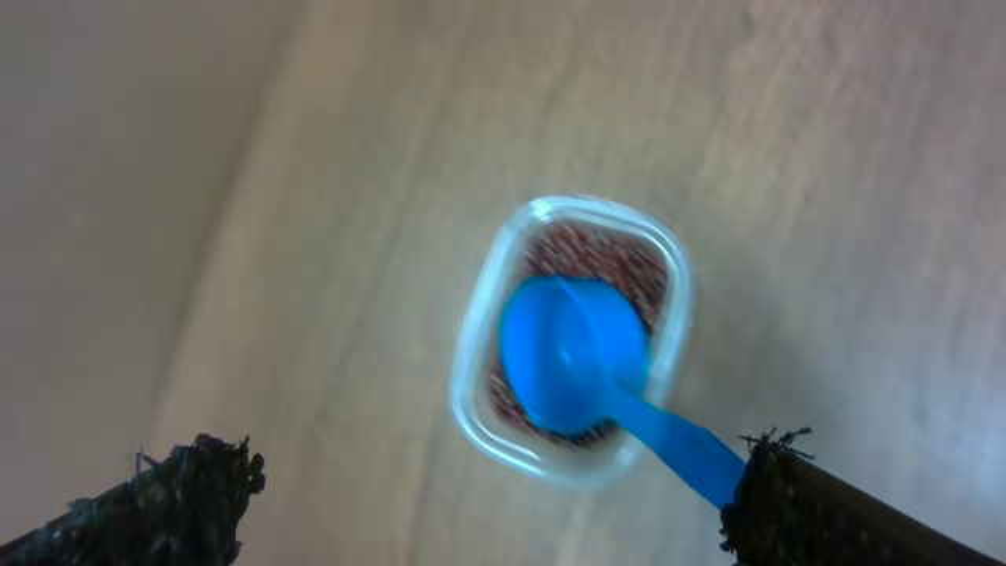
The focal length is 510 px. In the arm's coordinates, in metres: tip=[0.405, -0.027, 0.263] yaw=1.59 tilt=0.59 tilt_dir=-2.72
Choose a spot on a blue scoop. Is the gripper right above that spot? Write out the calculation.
Blue scoop: at (574, 351)
Spot straight below the gripper: (586, 382)
Gap right in the image ~ -0.007 m
Gap up in the image ~ 0.016 m
Image right, in the arm's axes = (cos(yaw), sin(yaw)) = (cos(1.59), sin(1.59)) = (-0.019, 1.000)
Image up, in the arm's axes = (-sin(yaw), cos(yaw)) = (-1.000, -0.019)
Move = gap right * image right + gap up * image up = -0.007 * (-0.019, 1.000) + 0.016 * (-1.000, -0.019) = (-0.016, -0.007) m
Target = tip + move = (0.405, -0.027) + (-0.016, -0.007) = (0.389, -0.034) m
Length of the move = sqrt((-0.016)**2 + (-0.007)**2) = 0.017 m
Lined up (within 0.02 m)? 0.017 < 0.02, so yes
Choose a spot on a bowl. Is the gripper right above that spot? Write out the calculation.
Bowl: at (582, 469)
Spot straight below the gripper: (586, 382)
Gap right in the image ~ -0.004 m
Gap up in the image ~ -0.049 m
Image right, in the arm's axes = (cos(yaw), sin(yaw)) = (cos(1.59), sin(1.59)) = (-0.019, 1.000)
Image up, in the arm's axes = (-sin(yaw), cos(yaw)) = (-1.000, -0.019)
Move = gap right * image right + gap up * image up = -0.004 * (-0.019, 1.000) + (-0.049) * (-1.000, -0.019) = (0.049, -0.003) m
Target = tip + move = (0.405, -0.027) + (0.049, -0.003) = (0.454, -0.030) m
Length of the move = sqrt(0.049**2 + (-0.003)**2) = 0.049 m
Lined up (within 0.02 m)? 0.049 >= 0.02, so no
